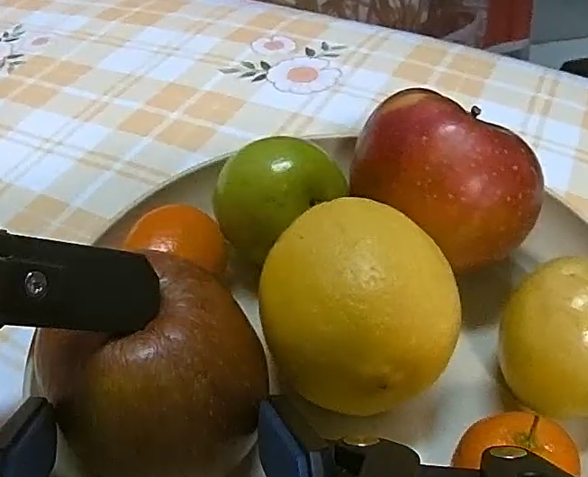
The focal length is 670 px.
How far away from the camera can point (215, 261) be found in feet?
0.710

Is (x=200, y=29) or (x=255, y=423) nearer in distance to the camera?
(x=255, y=423)

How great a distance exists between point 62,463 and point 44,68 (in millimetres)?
280

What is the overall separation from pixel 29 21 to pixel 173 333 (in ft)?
1.227

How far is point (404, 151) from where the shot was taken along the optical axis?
0.206 m

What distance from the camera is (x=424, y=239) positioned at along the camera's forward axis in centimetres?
18.2

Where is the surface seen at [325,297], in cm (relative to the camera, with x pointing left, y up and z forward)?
(-0.8, -1.5, 17.3)

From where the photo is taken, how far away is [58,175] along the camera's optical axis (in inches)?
11.76

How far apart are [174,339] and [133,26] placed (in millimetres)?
322

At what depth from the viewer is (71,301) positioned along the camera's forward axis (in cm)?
12.9

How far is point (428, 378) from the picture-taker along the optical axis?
174mm

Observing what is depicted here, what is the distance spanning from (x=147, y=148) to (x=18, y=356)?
0.411 feet

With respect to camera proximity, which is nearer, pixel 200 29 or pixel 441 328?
pixel 441 328

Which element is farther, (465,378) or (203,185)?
(203,185)

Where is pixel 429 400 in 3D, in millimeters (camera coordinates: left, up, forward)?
(-43, -49, 202)

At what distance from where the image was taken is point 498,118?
0.321 m

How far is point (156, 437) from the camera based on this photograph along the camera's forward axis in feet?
0.455

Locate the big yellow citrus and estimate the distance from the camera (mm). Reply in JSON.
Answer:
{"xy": [360, 301], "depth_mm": 170}

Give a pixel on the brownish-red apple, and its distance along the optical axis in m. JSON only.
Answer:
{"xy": [167, 387], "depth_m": 0.140}
